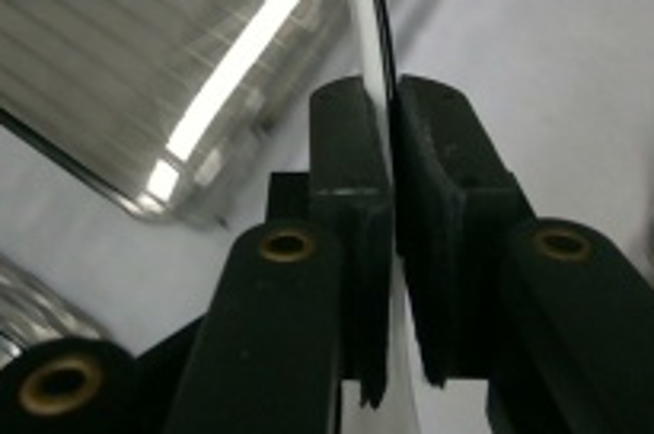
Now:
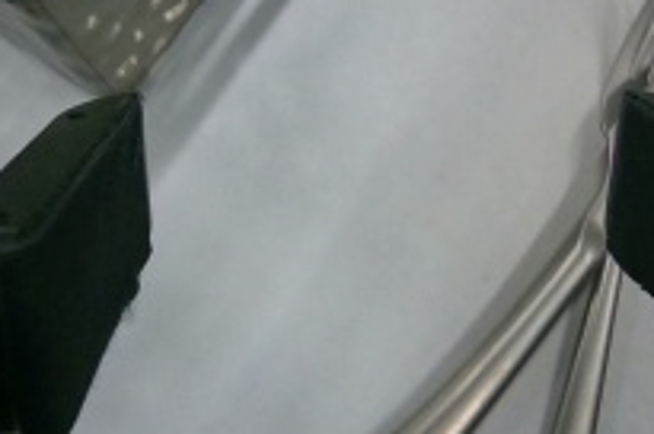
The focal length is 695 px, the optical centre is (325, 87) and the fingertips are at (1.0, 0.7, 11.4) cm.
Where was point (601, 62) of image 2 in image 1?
[647, 187]
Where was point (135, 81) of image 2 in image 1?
[224, 208]
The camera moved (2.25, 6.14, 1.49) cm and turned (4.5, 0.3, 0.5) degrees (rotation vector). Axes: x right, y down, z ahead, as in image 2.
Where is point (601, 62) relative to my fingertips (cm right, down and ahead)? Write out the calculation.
Same point in image 1: (647, 187)
Lens distortion: small
With the camera's turn undone = (647, 187) rotated by (-4.5, -0.3, -0.5) degrees = (648, 240)
Disparity in y = 240 - 62 = 178 px
Pixels from centre = 240 - 87 = 153 px
Depth = (focal length * move down - pixels from centre * move ahead) / disparity = (695 * 6.14 - 153 * 1.49) / 178 = (4267.3 - 227.97) / 178 = 4039.33 / 178 = 22.7 cm
Right of the camera = (x - centre x) * depth / focal length = (601 - 325) * 22.7 / 695 = 9.0 cm
Down from the camera = (y - centre y) * depth / focal length = (62 - 87) * 22.7 / 695 = -0.8 cm
From the fingertips = (right, down, depth) - fingertips = (9.0, -0.8, 22.7) - (1.0, 0.7, 11.4) = (8.0, -1.5, 11.3) cm
Would closing now pinch that exact spot? no
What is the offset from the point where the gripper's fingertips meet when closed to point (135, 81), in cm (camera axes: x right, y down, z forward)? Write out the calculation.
Same point in image 1: (224, 208)
Lens distortion: small
With the camera's turn undone = (224, 208) rotated by (-4.5, -0.3, -0.5) degrees = (220, 266)
Disparity in y = 266 - 81 = 185 px
Pixels from centre = 266 - 87 = 179 px
Depth = (focal length * move down - pixels from centre * move ahead) / disparity = (695 * 6.14 - 179 * 1.49) / 185 = (4267.3 - 266.71) / 185 = 4000.59 / 185 = 21.6 cm
Right of the camera = (x - centre x) * depth / focal length = (135 - 325) * 21.6 / 695 = -5.9 cm
Down from the camera = (y - centre y) * depth / focal length = (81 - 87) * 21.6 / 695 = -0.2 cm
From the fingertips = (right, down, depth) - fingertips = (-5.9, -0.2, 21.6) - (1.0, 0.7, 11.4) = (-6.9, -0.9, 10.2) cm
Would closing now pinch that exact spot? no
